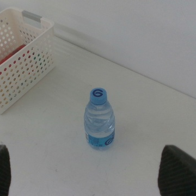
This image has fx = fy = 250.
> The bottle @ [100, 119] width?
61 mm
